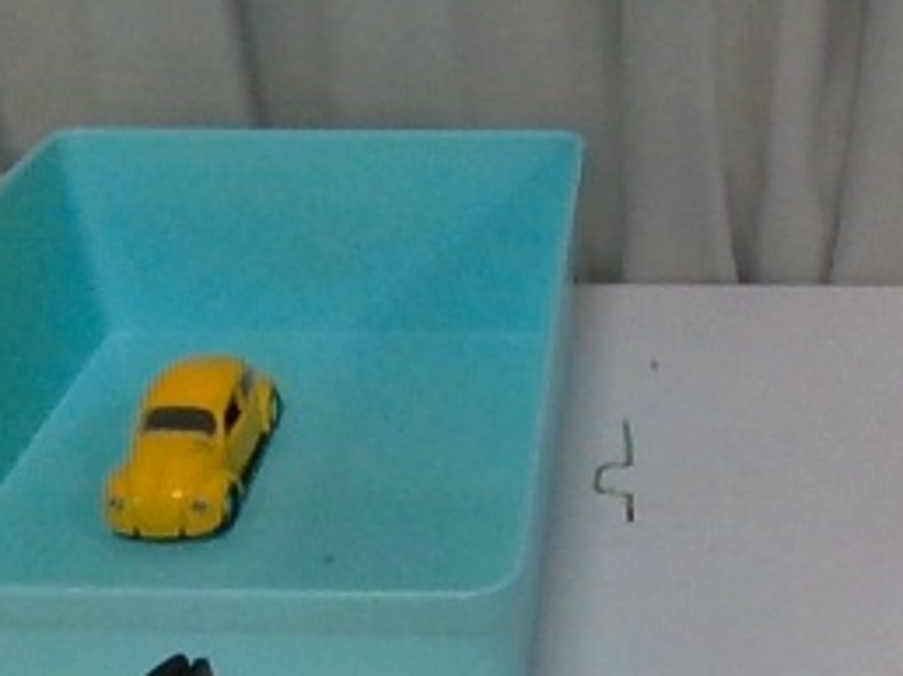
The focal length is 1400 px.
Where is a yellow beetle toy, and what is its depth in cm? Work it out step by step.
Pixel: (190, 446)
Edge pixels: (156, 542), (229, 360)
Apparent span = sqrt((229 - 156)^2 + (542 - 360)^2) = 196 px
Real span ≈ 7.9 cm
Depth = focal length * real span / apparent span = 1400 * 7.9 / 196 = 56.4 cm
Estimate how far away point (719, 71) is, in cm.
61.0
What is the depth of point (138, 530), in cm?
51.4
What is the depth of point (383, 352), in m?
0.64
